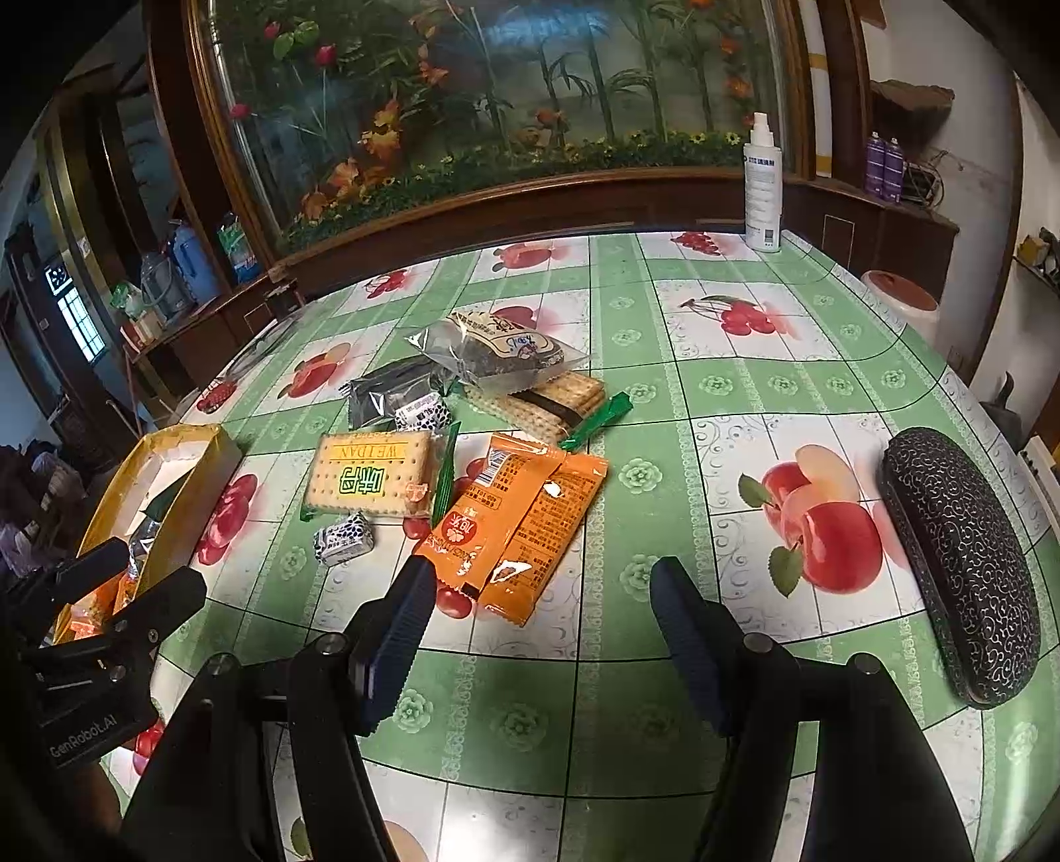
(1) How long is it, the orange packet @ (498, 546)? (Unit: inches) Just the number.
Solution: 3.3
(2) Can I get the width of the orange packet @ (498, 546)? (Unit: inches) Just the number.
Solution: 2.2
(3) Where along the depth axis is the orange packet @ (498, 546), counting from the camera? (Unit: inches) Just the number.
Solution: 7.2
